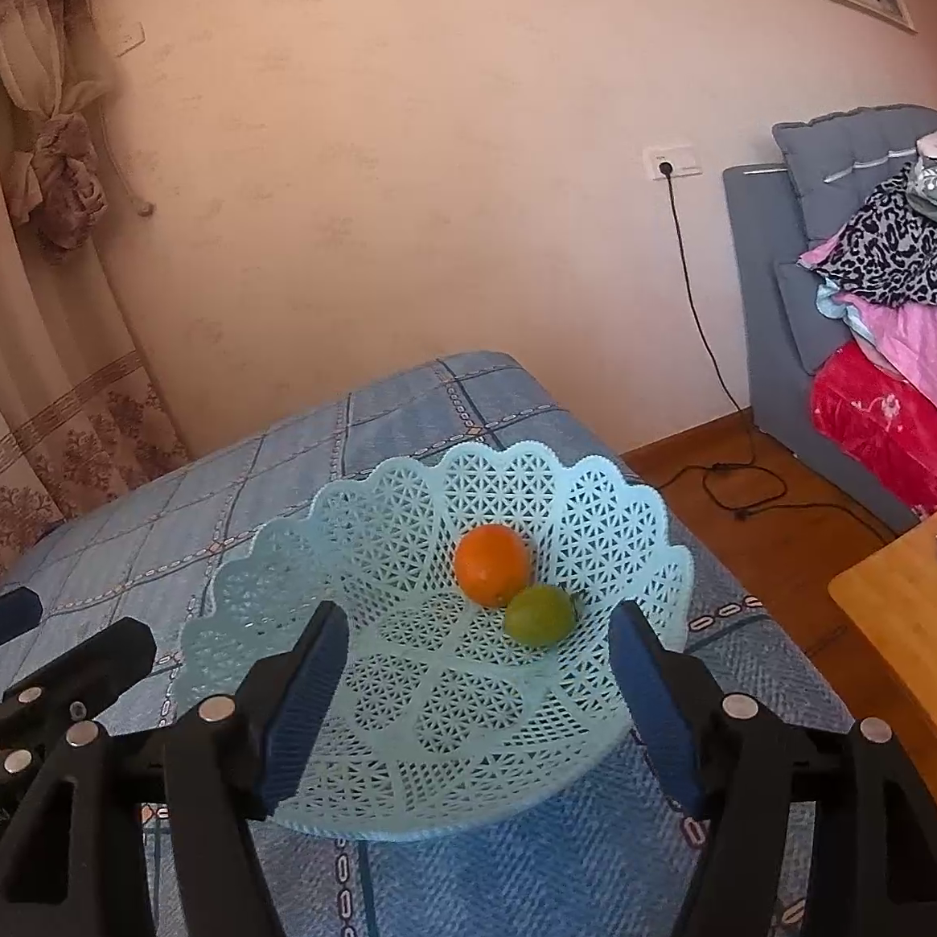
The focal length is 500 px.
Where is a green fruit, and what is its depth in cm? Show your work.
Position in the image: (540, 614)
Edges: (503, 613), (576, 619)
Size in pixels = sqrt((576 - 503)**2 + (619 - 613)**2) = 73 px
True size ~ 3.1 cm
Depth = focal length * true size / size in pixels = 500 * 3.1 / 73 = 21.2 cm
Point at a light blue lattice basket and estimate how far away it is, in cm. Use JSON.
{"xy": [398, 715], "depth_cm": 19.9}
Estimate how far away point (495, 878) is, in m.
0.128
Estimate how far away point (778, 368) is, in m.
1.259
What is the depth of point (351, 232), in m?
1.073
